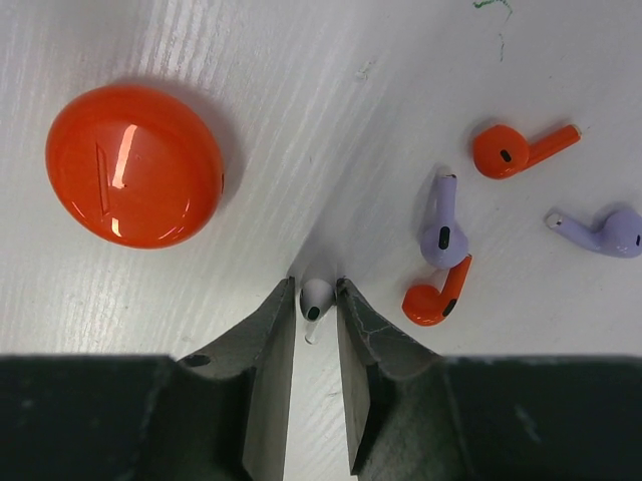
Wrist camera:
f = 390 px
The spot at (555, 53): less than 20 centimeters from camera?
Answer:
yes
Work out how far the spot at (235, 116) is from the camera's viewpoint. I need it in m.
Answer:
0.12 meters
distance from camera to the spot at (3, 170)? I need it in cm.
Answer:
13 centimeters
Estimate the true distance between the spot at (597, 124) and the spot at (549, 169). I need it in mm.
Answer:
18 millimeters
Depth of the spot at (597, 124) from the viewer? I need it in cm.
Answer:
12 centimeters
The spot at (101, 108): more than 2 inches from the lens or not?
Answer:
yes
